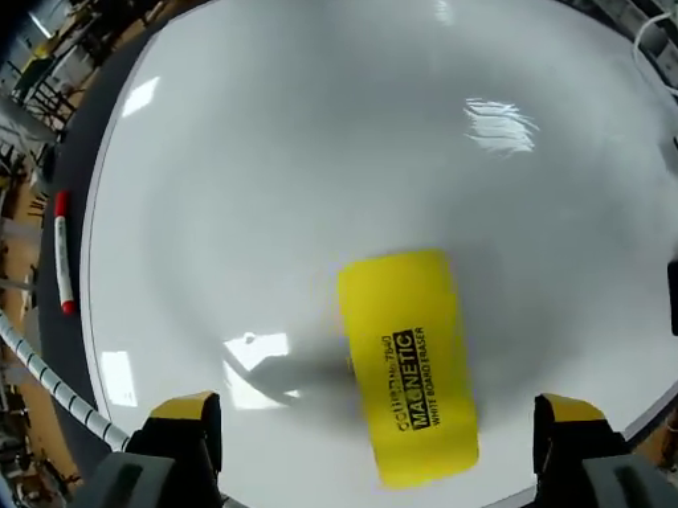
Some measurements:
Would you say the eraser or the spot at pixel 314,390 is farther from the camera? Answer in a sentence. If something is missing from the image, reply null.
The spot at pixel 314,390 is the more distant one.
